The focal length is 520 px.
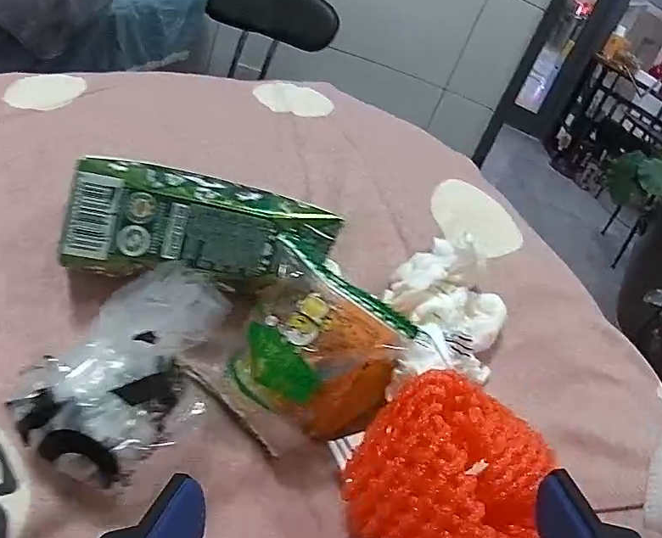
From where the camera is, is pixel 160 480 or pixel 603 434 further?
pixel 603 434

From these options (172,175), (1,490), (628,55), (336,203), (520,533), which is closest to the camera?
(1,490)

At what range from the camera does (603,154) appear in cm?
374.9

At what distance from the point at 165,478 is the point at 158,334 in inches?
2.13

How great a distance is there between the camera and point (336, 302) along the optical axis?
20.2 centimetres

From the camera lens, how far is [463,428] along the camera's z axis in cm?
16.5

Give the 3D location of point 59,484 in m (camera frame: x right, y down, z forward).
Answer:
(-0.090, 0.066, 0.142)

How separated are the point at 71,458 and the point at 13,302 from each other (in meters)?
0.106

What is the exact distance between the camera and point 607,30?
3609 mm

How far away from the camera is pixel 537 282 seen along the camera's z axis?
0.309 m

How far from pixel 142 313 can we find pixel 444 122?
1260 millimetres

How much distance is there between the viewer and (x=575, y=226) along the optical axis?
114.75 inches

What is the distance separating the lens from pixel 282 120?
1.242 ft

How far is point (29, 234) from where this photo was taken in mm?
232

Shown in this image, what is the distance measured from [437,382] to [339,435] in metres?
0.052

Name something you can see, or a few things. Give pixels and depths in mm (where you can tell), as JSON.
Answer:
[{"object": "orange-green snack packet", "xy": [322, 367], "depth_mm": 192}, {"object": "clear plastic wrapper", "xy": [118, 383]}, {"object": "green carton", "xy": [192, 229], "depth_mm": 210}, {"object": "orange mesh sleeve", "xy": [448, 477]}]

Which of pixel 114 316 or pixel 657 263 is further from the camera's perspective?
pixel 657 263

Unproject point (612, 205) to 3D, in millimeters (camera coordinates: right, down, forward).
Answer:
(2081, -533, 3489)
